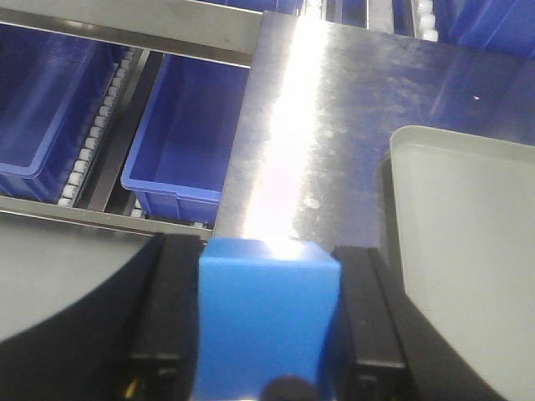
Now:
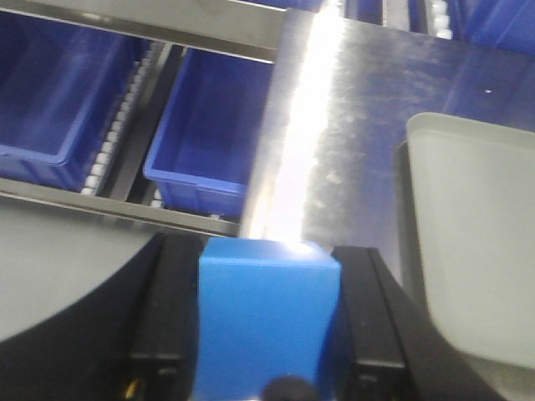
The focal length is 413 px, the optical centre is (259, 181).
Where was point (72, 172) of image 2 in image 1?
[46, 183]
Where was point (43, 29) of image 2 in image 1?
[16, 32]
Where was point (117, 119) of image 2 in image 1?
[95, 125]
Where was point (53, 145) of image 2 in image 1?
[26, 156]
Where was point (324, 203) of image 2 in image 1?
[302, 230]
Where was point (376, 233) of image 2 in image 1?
hidden
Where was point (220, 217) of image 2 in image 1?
[203, 225]
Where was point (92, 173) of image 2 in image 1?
[69, 182]
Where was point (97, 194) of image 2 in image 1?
[74, 205]
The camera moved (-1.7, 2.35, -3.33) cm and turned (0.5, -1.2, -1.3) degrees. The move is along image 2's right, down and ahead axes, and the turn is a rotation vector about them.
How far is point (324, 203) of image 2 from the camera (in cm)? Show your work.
In image 1: (302, 230)
Lens distortion: small
Without the rotation = (302, 230) rotated by (-0.5, 1.2, 1.3) degrees = (310, 235)
Disparity in y = 235 - 203 = 32 px
Pixels from centre = 235 - 181 = 54 px
Depth = (focal length × move down - pixels from centre × move ahead) / disparity = (413 × 2.35 - 54 × (-3.33)) / 32 = (970.55 - (-179.82)) / 32 = 1150.37 / 32 = 35.9 cm
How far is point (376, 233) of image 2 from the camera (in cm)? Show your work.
In image 1: hidden, so can't triangulate
Depth ≈ 34.3 cm
